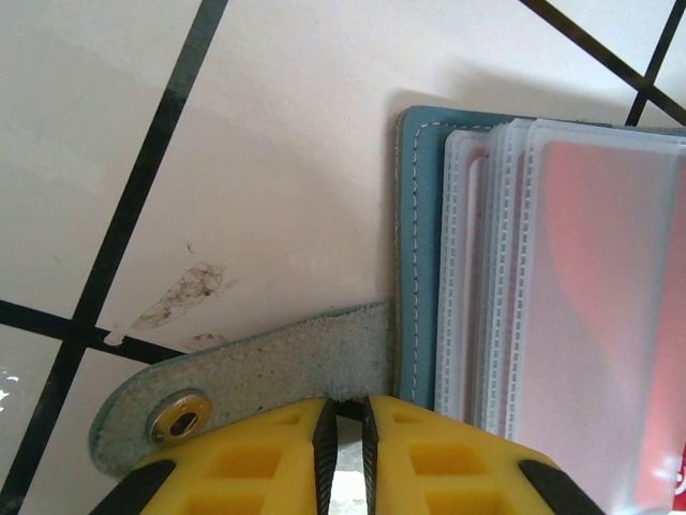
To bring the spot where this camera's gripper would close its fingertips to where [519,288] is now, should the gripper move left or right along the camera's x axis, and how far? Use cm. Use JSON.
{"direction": "right", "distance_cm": 3.3}

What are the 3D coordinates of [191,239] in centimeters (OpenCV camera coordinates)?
(-2.8, -0.4, 7.9)

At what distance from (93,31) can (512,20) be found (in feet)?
0.28

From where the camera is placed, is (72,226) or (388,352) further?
(388,352)

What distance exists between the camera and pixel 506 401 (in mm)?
86

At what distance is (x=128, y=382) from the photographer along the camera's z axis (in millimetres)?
78

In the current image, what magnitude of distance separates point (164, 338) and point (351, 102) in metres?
0.06

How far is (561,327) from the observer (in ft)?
0.28

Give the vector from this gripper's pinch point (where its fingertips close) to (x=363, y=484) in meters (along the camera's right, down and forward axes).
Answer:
(0.004, 0.017, 0.003)

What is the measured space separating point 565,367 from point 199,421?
7.4 cm

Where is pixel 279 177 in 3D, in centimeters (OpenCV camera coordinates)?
(-1.2, -1.6, 8.2)

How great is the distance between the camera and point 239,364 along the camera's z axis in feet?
0.27

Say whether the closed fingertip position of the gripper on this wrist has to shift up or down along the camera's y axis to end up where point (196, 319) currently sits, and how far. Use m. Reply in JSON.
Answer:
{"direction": "up", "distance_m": 0.023}

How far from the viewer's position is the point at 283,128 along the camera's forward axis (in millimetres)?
81

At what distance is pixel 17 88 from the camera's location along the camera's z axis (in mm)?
68

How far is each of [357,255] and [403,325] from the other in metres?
0.02

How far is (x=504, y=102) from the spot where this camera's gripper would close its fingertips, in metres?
0.08

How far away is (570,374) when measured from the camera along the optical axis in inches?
3.45

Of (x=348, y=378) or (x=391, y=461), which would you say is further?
(x=348, y=378)

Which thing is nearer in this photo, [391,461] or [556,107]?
[391,461]

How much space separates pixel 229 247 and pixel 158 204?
1.5 cm

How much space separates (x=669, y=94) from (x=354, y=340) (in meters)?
0.10

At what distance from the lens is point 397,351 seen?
3.63 inches

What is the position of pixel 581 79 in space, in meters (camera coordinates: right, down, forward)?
(0.058, -0.043, 0.101)

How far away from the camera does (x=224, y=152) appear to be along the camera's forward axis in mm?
79
